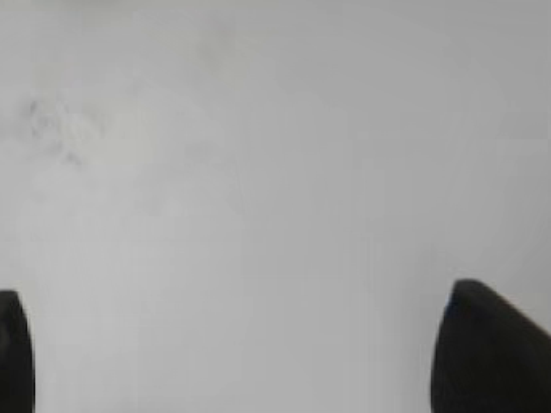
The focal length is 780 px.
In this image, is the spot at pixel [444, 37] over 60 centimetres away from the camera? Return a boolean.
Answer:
false
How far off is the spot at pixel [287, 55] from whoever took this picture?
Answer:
roughly 44.2 centimetres
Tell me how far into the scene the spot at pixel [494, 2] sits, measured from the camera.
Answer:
roughly 44.2 centimetres
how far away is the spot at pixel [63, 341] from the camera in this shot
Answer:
roughly 42.9 centimetres
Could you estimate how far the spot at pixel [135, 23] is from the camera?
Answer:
roughly 44.5 centimetres
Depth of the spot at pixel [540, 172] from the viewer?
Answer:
roughly 43.3 centimetres
